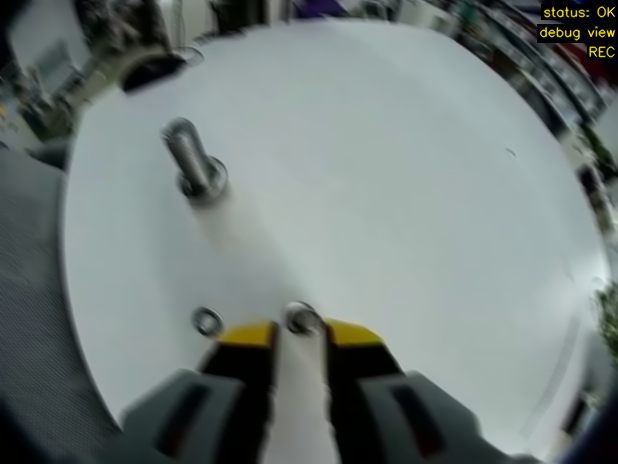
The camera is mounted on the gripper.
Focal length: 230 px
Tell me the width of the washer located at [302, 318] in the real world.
0.9 in
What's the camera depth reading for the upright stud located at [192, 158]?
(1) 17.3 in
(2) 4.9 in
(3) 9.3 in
(2)
